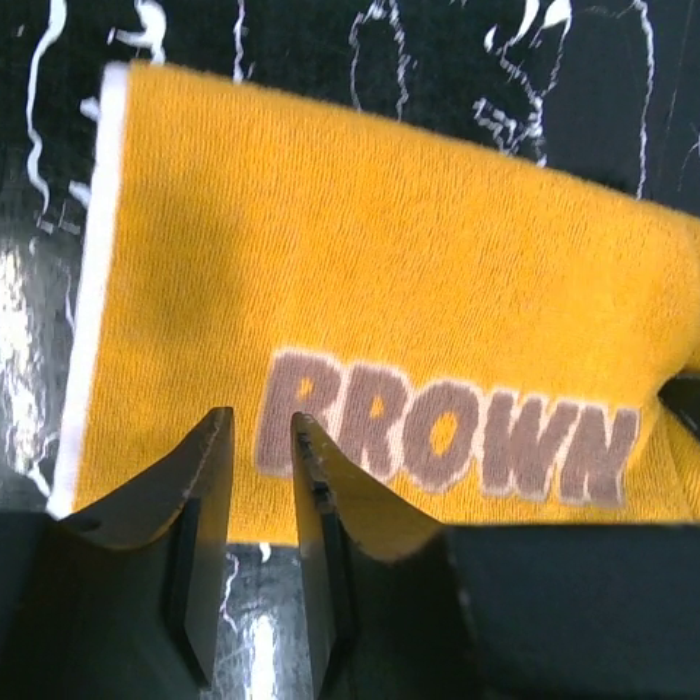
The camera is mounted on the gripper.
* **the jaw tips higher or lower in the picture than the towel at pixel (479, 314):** lower
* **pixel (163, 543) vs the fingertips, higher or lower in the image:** lower
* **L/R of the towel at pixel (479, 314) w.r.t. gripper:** right
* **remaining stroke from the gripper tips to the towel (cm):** 4.4
